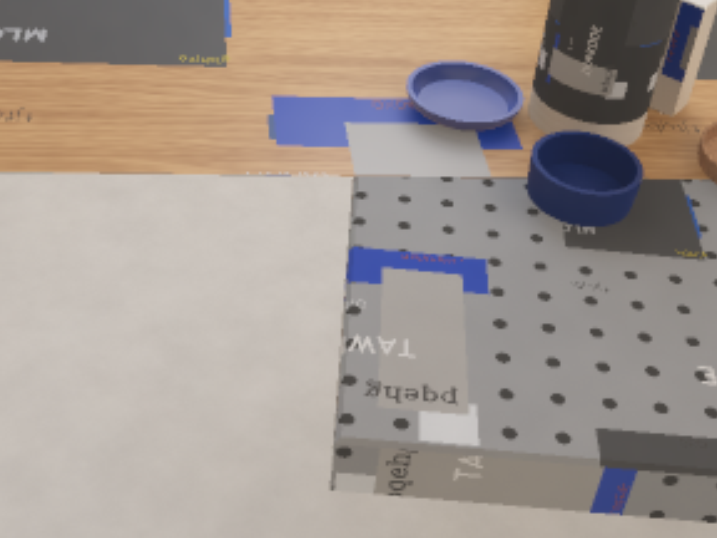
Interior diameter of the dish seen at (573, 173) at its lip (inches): 2
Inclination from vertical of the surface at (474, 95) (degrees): 89
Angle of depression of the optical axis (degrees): 39
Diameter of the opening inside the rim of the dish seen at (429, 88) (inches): 2
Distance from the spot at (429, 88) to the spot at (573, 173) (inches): 4
